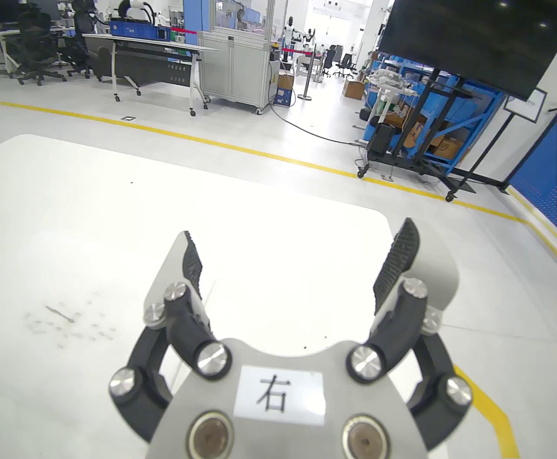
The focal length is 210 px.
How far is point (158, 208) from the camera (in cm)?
41.3
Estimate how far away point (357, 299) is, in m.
0.32
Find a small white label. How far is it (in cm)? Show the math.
Pixel: (270, 394)
Endpoints: (237, 391), (324, 399)
Span in the image = sqrt((324 - 237)**2 + (399 - 391)**2) = 87 px
True span ~ 2.2 cm
Distance = focal length * true span / span in the image = 210 * 2.2 / 87 = 5.3 cm
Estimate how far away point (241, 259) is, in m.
0.35
